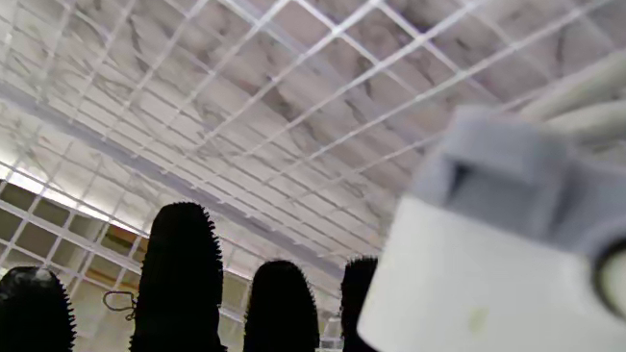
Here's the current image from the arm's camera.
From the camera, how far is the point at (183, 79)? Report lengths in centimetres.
Approx. 20.0 cm
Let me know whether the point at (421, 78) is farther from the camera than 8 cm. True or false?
True
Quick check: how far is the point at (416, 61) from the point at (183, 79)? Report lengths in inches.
Approx. 3.5 in
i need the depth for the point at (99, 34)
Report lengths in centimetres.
Approx. 18.9 cm
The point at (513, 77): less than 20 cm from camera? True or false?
True
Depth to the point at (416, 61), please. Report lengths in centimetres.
Approx. 15.8 cm
